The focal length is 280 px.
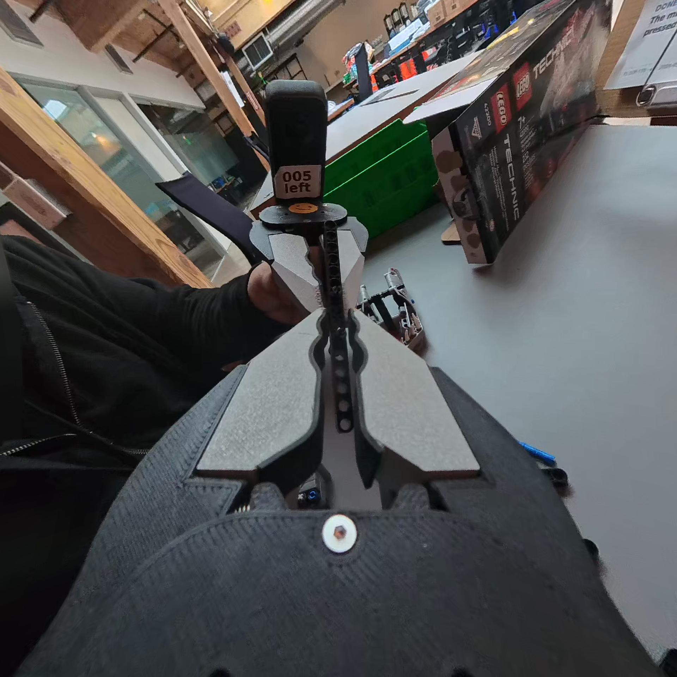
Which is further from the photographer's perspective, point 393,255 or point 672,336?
point 393,255

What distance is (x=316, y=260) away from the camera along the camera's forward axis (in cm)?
23.8

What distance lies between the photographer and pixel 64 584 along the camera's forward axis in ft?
0.76

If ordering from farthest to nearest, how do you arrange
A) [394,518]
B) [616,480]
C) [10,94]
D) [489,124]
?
[10,94]
[489,124]
[616,480]
[394,518]

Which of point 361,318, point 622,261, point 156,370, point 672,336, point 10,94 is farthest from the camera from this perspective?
point 10,94

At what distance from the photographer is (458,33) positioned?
2621 mm

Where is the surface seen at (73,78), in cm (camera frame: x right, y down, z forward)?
(-291.9, -286.1, 312.9)

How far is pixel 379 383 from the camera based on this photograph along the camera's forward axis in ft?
0.29

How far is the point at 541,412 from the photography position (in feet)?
0.61

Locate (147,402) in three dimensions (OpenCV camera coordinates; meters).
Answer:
(-0.244, 0.082, 0.362)

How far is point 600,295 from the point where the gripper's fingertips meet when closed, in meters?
0.21

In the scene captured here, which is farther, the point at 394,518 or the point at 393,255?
the point at 393,255

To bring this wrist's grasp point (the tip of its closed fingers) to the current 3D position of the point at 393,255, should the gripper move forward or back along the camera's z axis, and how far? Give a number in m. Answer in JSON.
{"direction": "forward", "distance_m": 0.265}

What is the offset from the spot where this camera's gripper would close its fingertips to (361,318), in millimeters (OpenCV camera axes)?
(10, 5, -29)

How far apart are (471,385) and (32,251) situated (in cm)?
51.8

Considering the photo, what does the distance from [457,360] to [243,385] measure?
20.4 cm

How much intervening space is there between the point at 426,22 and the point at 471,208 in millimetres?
4726

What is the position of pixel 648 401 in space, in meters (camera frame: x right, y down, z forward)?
(0.176, 0.036, 0.161)

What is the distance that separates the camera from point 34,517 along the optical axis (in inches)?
9.28

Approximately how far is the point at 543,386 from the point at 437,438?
6.63 inches

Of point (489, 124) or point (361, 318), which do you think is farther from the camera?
point (489, 124)

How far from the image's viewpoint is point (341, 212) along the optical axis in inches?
9.49

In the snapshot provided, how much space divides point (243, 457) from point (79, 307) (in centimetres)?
40.9

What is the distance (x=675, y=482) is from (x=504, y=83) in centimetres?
31.3

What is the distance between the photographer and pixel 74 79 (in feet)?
10.32

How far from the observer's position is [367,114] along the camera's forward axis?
108.3 cm

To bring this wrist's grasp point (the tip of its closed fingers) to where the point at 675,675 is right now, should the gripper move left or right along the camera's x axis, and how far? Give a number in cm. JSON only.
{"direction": "right", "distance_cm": 12.0}
